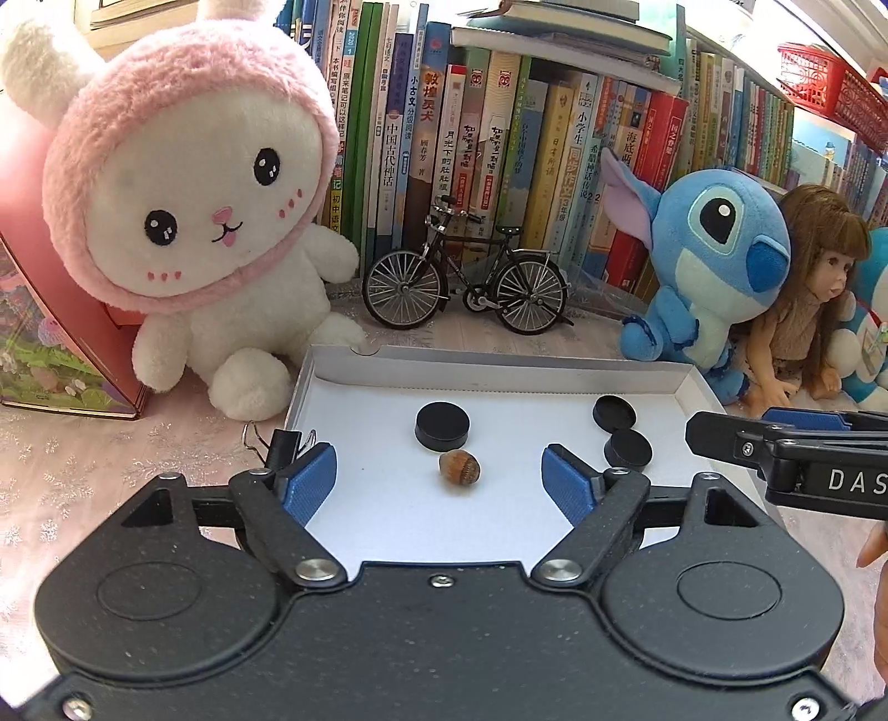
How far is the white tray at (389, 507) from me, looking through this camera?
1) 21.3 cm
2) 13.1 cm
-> 1
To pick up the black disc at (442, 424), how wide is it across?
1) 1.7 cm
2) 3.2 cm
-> 2
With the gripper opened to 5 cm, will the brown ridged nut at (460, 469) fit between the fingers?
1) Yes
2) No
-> 1
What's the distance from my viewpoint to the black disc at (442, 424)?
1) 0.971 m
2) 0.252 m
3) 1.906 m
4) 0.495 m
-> 2
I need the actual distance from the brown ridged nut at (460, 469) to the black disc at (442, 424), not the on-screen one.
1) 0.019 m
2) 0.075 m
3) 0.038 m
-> 3
